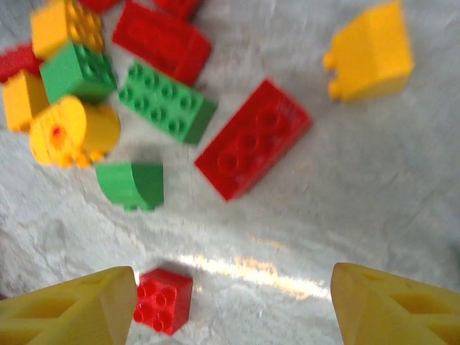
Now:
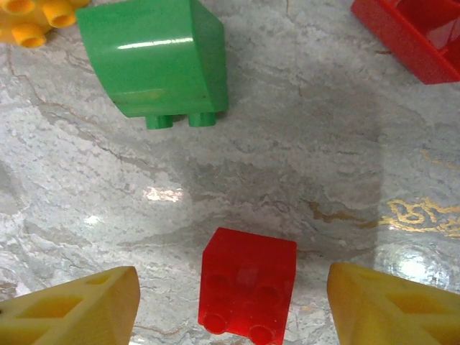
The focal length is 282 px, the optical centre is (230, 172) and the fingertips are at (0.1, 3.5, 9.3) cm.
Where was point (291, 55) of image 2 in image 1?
[189, 181]
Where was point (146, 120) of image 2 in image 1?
[123, 206]
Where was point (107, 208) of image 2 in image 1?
[105, 251]
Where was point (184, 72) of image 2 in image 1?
[131, 188]
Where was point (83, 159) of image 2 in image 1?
[98, 223]
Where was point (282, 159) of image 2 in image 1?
[186, 230]
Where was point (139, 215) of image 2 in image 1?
[120, 256]
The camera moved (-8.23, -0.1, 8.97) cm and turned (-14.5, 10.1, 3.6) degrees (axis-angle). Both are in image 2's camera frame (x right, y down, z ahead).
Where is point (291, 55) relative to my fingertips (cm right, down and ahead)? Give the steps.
Match in image 1: (189, 181)
Lens distortion: small
Without the rotation = (189, 181) rotated by (14.5, -10.1, -3.6) degrees = (133, 112)
Parallax in x = 133 − 291 = -158 px
Pixels from centre = 133 − 230 = -97 px
Depth = (focal length × move right − pixels from centre × move ahead) ÷ parallax = (282 × (-8.23) − (-97) × 8.97) ÷ (-158) = (-2320.86 − (-870.09)) ÷ (-158) = -1450.77 ÷ (-158) = 9.2 cm
Right of the camera = (x − centre x) × depth ÷ focal length = (291 − 230) × 9.2 ÷ 282 = 2.0 cm
Down from the camera = (y − centre y) × depth ÷ focal length = (55 − 172) × 9.2 ÷ 282 = -3.8 cm
Offset = (right, down, depth) − fingertips = (2.0, -3.8, 9.2) − (0.1, 3.5, 9.3) = (1.9, -7.3, -0.1) cm
Between the fingers? no
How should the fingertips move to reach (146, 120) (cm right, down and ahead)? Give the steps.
Match in image 1: (123, 206)
Lens distortion: small
Without the rotation = (123, 206) rotated by (14.5, -10.1, -3.6) degrees = (62, 143)
Parallax in x = 62 − 146 = -84 px
Pixels from centre = 62 − 230 = -168 px
Depth = (focal length × move right − pixels from centre × move ahead) ÷ parallax = (282 × (-8.23) − (-168) × 8.97) ÷ (-84) = (-2320.86 − (-1506.96)) ÷ (-84) = -813.9 ÷ (-84) = 9.7 cm
Right of the camera = (x − centre x) × depth ÷ focal length = (146 − 230) × 9.7 ÷ 282 = -2.9 cm
Down from the camera = (y − centre y) × depth ÷ focal length = (120 − 172) × 9.7 ÷ 282 = -1.8 cm
Offset = (right, down, depth) − fingertips = (-2.9, -1.8, 9.7) − (0.1, 3.5, 9.3) = (-3.0, -5.3, 0.4) cm
Between the fingers? no
